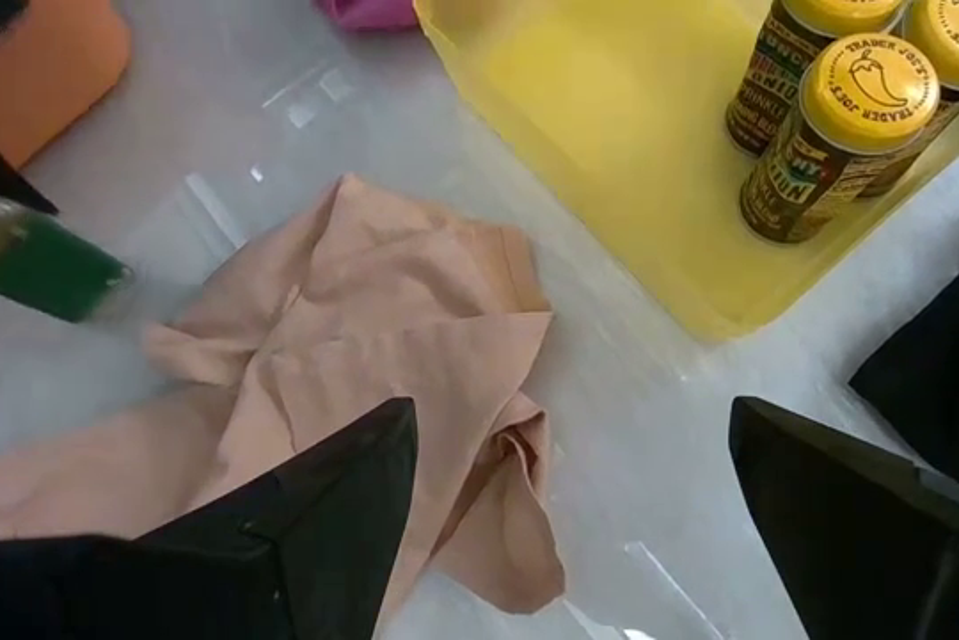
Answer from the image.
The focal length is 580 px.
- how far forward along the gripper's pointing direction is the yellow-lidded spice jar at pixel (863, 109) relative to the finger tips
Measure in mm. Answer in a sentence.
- Ignoring sideways offset, the yellow-lidded spice jar at pixel (863, 109) is ahead of the fingertips along the approach axis by 138 mm.
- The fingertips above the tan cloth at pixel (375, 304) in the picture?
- No.
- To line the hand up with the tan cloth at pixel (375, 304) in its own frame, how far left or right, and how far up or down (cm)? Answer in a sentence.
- The sideways and vertical offset from the gripper's axis to the tan cloth at pixel (375, 304) is 8.9 cm left and 4.1 cm down.
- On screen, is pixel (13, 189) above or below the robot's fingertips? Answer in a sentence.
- In the image, pixel (13, 189) is above the robot's fingertips.
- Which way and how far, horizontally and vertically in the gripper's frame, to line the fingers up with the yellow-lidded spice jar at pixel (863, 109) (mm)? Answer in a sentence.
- To line the gripper up with the yellow-lidded spice jar at pixel (863, 109) in its own frame, it should move 118 mm right and 55 mm up.
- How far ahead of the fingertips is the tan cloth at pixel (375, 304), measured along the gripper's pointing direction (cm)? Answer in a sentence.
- Counting only the direction the gripper points, the tan cloth at pixel (375, 304) is ahead of the jaw tips by 19.1 cm.
